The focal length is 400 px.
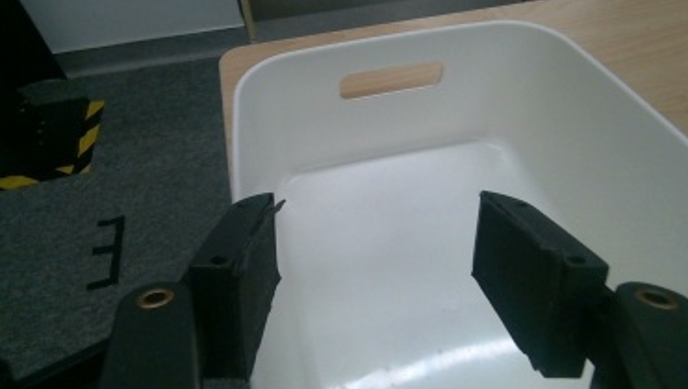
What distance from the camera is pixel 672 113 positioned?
0.340 m

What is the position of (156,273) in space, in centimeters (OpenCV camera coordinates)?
(-44.0, 18.5, 92.8)

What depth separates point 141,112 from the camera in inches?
50.12

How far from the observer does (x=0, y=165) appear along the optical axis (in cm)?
112.2

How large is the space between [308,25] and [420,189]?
4.727 feet

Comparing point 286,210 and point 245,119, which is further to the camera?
point 286,210

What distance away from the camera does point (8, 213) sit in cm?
104.0

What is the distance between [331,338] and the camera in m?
0.229

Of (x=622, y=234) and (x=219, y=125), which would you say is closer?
(x=622, y=234)

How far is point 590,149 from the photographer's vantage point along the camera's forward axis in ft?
0.787

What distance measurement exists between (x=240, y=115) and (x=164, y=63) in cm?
142.8

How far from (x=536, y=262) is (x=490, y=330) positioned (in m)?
0.173

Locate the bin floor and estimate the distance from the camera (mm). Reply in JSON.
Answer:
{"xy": [386, 256], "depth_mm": 262}

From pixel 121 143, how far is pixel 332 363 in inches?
47.25

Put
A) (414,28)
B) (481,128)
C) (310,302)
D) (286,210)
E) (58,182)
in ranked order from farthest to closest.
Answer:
1. (58,182)
2. (414,28)
3. (481,128)
4. (286,210)
5. (310,302)

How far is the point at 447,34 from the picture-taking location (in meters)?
0.255

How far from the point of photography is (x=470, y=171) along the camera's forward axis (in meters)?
0.304

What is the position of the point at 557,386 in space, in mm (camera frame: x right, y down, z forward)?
(112, 101, 212)
